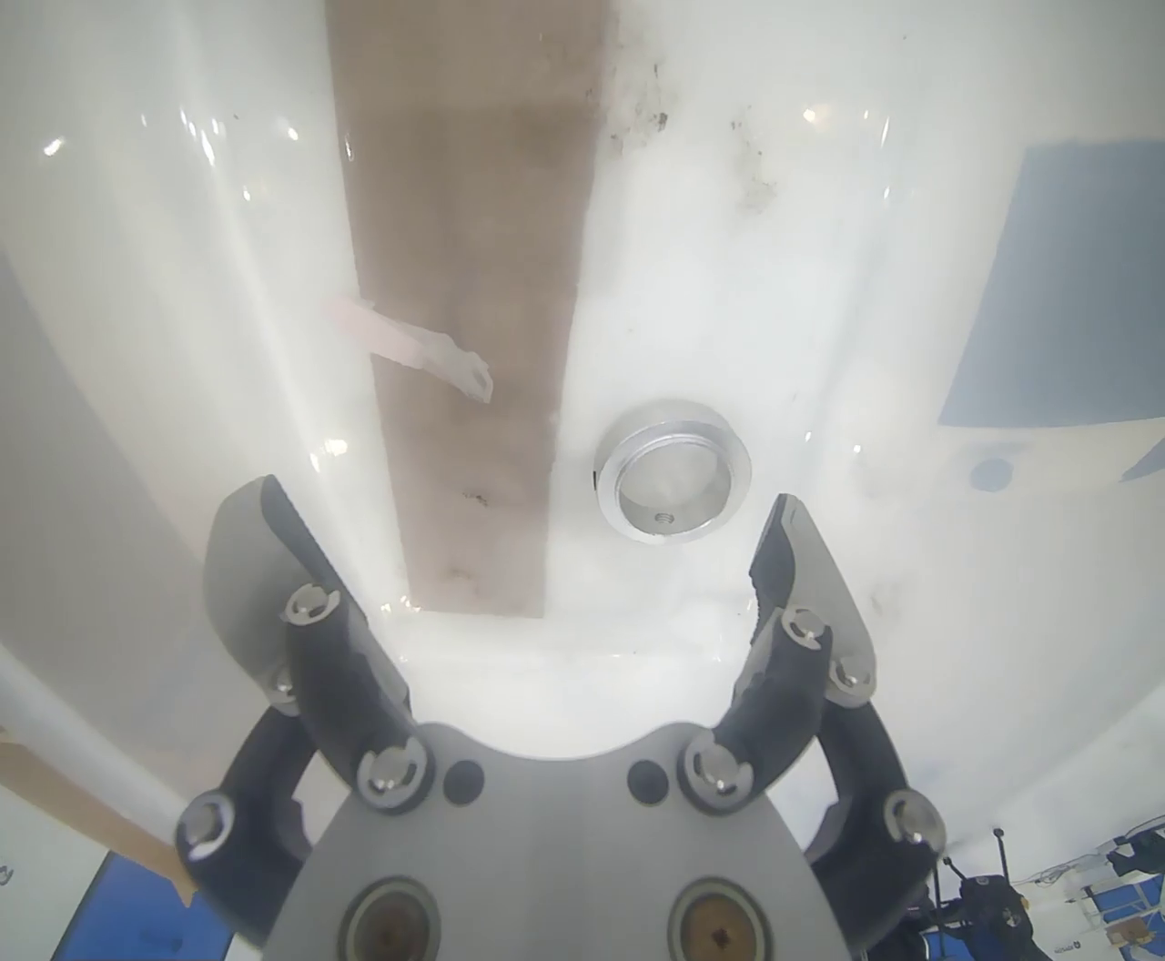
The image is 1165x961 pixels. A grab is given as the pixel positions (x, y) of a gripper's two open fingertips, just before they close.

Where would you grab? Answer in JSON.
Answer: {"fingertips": [[570, 499], [779, 440]]}

